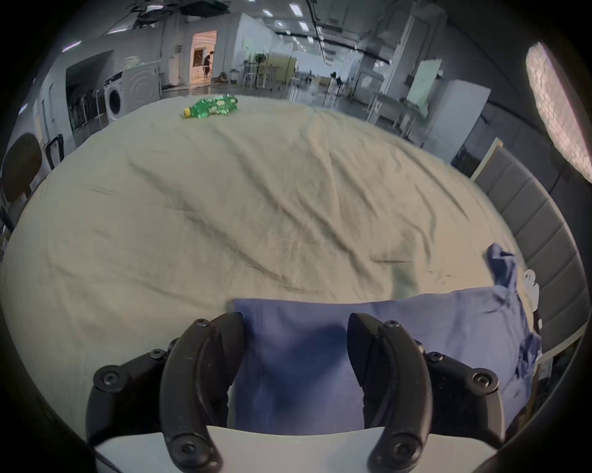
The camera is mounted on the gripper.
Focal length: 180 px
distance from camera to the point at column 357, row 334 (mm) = 90
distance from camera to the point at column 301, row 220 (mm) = 185
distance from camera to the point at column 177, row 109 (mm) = 416
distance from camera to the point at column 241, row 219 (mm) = 170
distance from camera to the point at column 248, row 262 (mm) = 144
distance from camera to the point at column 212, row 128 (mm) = 308
